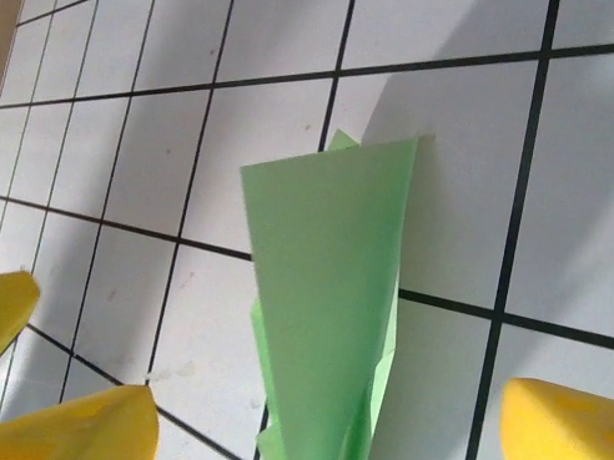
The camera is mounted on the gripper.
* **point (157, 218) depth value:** 0.326 m
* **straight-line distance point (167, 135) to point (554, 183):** 0.249 m
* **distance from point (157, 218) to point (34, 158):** 0.231 m
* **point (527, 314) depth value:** 0.172 m
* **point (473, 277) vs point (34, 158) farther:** Point (34, 158)
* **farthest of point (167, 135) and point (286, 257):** Point (167, 135)
